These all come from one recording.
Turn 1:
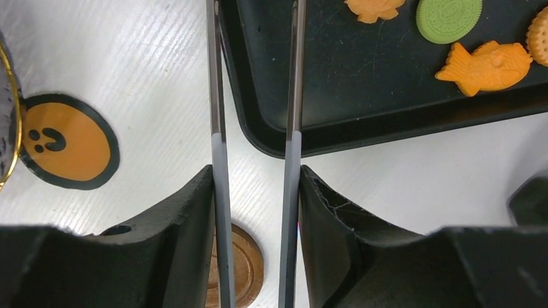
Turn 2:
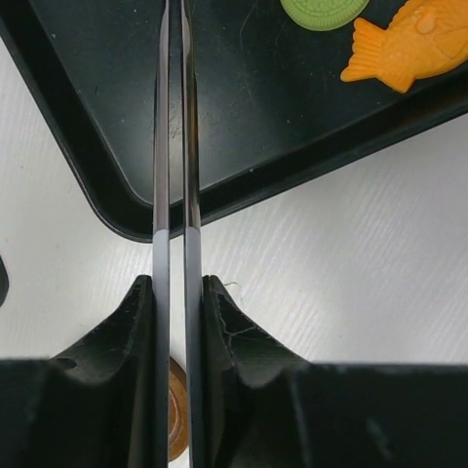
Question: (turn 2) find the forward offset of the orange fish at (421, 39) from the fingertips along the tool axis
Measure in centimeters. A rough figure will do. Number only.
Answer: 10

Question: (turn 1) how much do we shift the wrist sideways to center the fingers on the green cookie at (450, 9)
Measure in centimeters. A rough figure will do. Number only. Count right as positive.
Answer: 14

